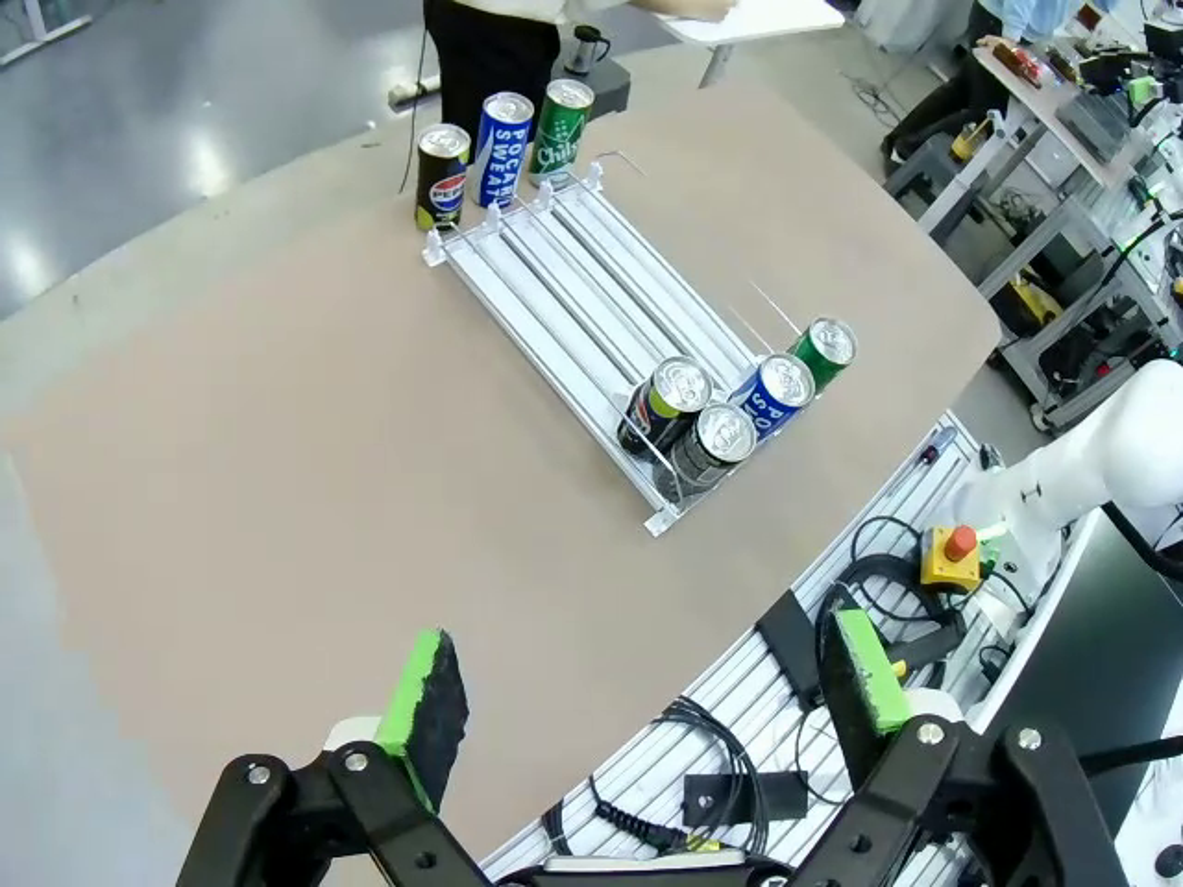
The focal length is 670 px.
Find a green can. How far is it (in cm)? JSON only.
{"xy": [568, 97], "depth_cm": 65.5}
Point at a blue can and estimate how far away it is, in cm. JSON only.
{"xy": [779, 388], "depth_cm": 54.0}
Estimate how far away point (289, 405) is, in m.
0.578
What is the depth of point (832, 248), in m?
0.848
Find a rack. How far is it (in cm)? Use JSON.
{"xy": [577, 287], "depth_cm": 70.3}
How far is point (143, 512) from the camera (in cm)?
50.4
